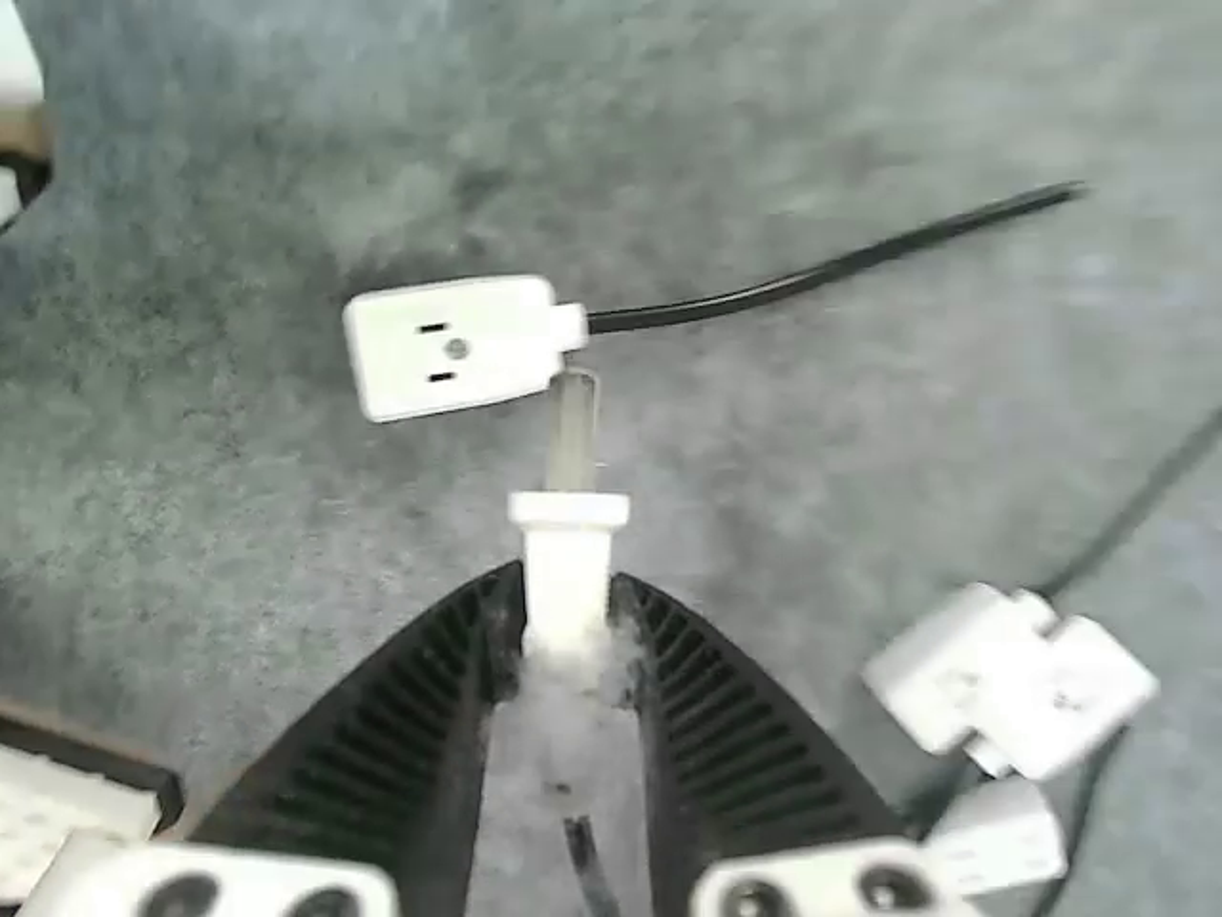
Can u tell how long the white plug at (434, 348) is
Reply in plain English.
Answer:
I'd put the white plug at (434, 348) at 5.7 cm.
Need depth of the white plug at (434, 348) from the camera. Reply in plain English.
Answer:
Roughly 20.4 cm from the viewpoint.
Grasp planning: width of the white plug at (434, 348)? Reply in plain English.
Answer:
I'd put it at 2.9 cm.
